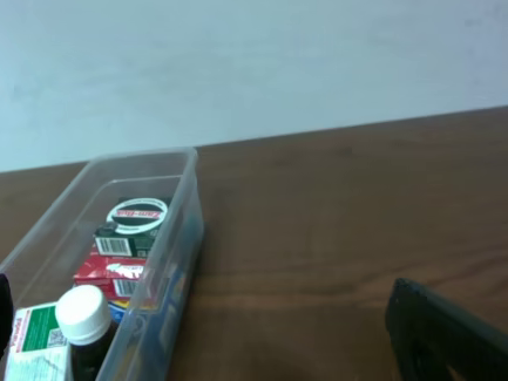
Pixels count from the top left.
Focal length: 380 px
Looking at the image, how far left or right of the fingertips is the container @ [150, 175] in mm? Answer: 55 mm to the left
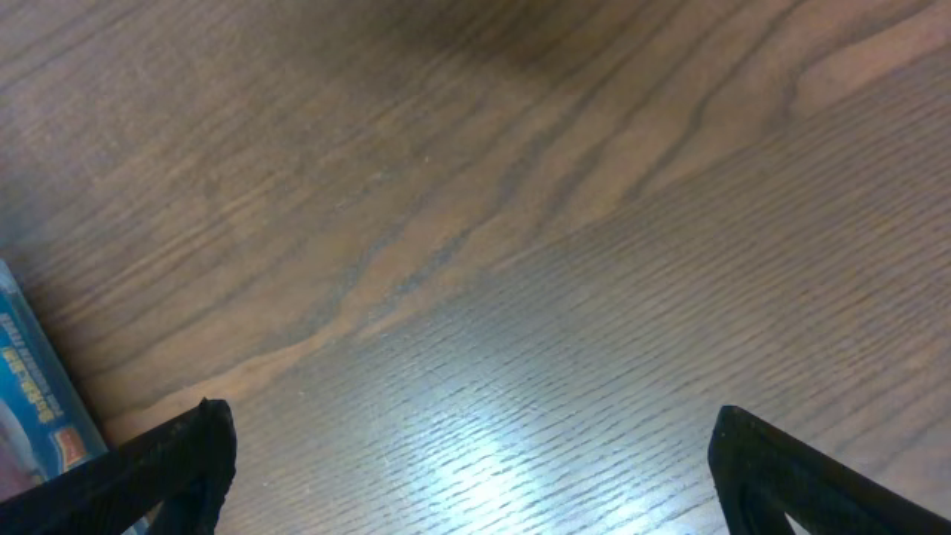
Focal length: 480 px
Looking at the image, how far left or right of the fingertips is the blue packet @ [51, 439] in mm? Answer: 209 mm to the left
